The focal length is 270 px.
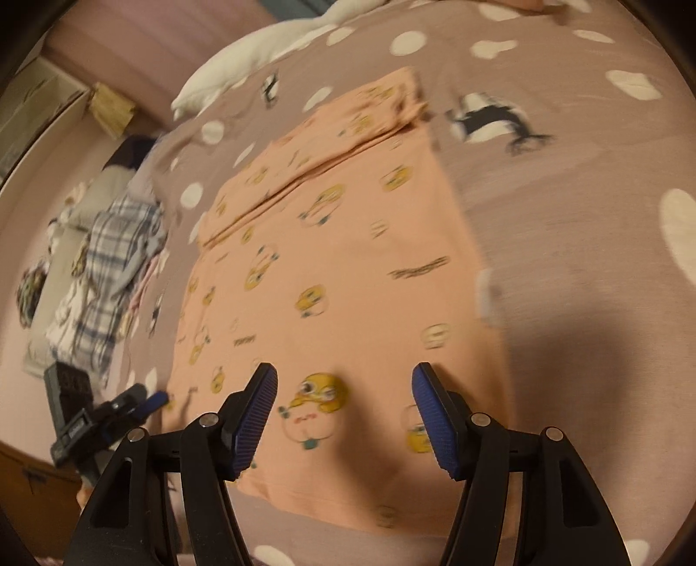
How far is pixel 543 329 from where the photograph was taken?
0.09m

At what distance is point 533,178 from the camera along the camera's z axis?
0.12 meters

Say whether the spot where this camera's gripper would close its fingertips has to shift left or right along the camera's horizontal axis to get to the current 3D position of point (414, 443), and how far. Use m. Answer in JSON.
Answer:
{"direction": "right", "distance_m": 0.030}

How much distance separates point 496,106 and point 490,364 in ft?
0.65

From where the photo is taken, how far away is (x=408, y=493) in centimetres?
9.5

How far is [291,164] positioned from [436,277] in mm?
246

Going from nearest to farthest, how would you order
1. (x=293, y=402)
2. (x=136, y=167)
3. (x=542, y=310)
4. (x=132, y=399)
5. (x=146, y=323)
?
1. (x=542, y=310)
2. (x=293, y=402)
3. (x=132, y=399)
4. (x=146, y=323)
5. (x=136, y=167)

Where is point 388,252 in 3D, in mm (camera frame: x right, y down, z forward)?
(25, -28, 158)

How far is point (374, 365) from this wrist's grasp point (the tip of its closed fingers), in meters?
0.01

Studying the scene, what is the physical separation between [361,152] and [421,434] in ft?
0.75

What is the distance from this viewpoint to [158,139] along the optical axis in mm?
1035

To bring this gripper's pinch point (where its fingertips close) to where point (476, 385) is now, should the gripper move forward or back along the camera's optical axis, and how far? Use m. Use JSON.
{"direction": "back", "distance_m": 0.026}

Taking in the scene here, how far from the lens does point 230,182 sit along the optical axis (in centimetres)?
39.7

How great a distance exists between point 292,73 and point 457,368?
61.5cm

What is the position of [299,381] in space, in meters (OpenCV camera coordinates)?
(-0.030, 0.051, 0.159)

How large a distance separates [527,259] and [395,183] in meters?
0.11

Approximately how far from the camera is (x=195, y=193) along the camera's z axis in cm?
55.9

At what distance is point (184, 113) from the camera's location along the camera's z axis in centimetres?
58.2

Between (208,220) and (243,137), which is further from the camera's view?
(243,137)

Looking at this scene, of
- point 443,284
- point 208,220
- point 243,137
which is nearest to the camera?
point 443,284

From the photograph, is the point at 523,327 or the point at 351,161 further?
the point at 351,161

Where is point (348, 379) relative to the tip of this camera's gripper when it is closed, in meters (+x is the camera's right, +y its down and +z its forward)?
(-0.001, 0.008, 0.012)

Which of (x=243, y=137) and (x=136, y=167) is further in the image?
(x=136, y=167)

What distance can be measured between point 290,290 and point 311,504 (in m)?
0.15

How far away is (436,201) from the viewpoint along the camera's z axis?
0.15 metres

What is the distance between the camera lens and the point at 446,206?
141 mm

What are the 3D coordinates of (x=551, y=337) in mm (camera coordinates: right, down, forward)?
(88, 17, 90)
